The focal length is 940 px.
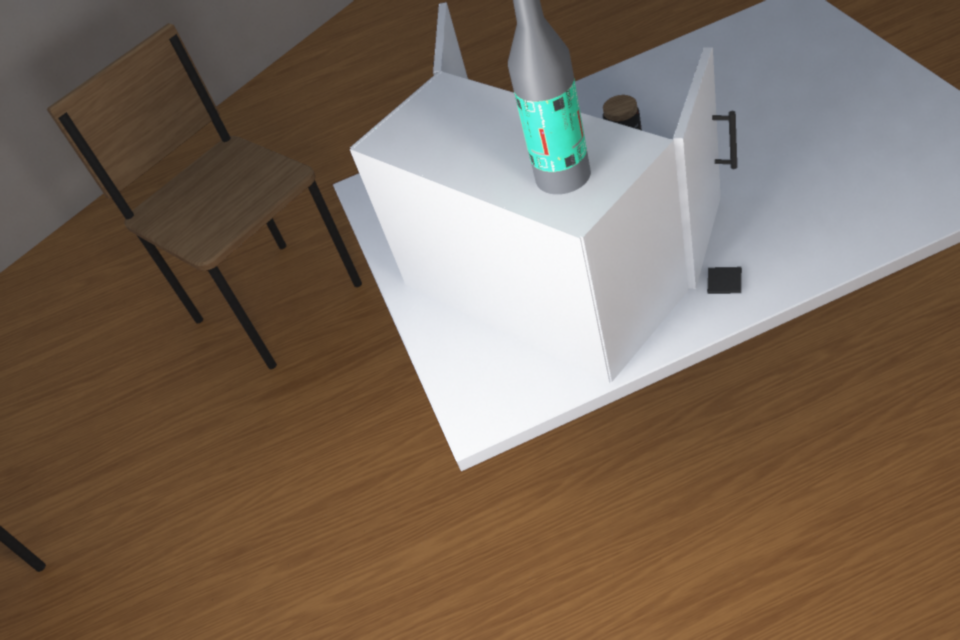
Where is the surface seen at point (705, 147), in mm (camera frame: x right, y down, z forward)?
(342, -262, 1428)

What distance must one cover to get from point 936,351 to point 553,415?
1409mm

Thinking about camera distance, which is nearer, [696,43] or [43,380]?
[696,43]

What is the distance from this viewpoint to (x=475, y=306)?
1522mm

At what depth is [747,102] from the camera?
1.765m

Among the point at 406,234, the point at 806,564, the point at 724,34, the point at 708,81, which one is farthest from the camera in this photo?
the point at 806,564

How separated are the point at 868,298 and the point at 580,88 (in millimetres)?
1098

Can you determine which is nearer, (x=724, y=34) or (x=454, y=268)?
(x=454, y=268)

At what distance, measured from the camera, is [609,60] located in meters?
3.502

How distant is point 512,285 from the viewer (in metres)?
1.390

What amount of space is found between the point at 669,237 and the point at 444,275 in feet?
1.205

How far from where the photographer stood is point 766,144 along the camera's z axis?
167.6 centimetres

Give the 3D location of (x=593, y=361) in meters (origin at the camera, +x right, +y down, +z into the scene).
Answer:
(0.167, 0.061, 1.388)

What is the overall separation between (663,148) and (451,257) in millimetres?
373

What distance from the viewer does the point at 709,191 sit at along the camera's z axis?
1.501m

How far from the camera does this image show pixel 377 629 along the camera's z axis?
2.191 meters

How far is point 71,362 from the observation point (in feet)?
10.036
